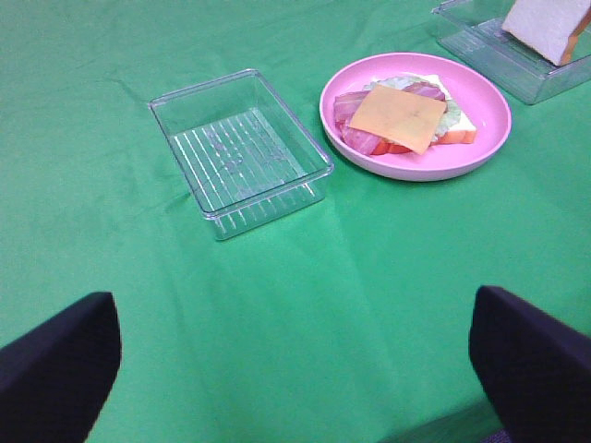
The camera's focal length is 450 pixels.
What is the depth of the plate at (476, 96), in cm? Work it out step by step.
Real size ≈ 20.9 cm
Opposite edges: (320, 116), (511, 116)
Apparent size = 511 − 320 = 191 px
Distance from the camera = focal length × real size ÷ apparent size = 450 × 20.9 ÷ 191 = 49.2 cm
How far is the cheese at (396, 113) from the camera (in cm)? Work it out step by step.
Real size ≈ 8.6 cm
Opposite edges: (363, 101), (435, 129)
Apparent size = √((435 − 363)² + (129 − 101)²) = 77 px
Distance from the camera = focal length × real size ÷ apparent size = 450 × 8.6 ÷ 77 = 50.3 cm
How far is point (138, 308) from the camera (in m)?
0.396
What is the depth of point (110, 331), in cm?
11.5
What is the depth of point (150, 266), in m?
0.424
